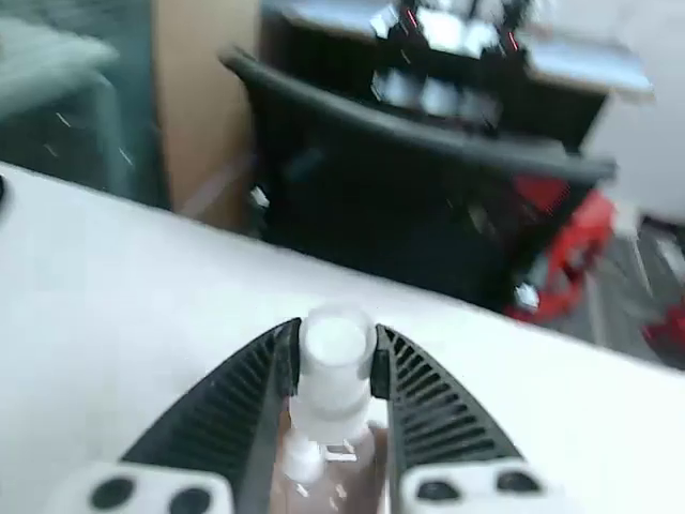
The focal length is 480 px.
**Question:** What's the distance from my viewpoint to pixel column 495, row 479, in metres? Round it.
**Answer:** Depth: 0.08 m.

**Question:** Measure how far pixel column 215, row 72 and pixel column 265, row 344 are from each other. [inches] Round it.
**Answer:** Roughly 56 in.

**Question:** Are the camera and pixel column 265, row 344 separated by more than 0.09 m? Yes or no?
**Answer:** yes

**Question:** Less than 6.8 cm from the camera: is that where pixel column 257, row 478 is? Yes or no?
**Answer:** no

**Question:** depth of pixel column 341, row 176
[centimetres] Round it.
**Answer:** Looks like 67 cm.

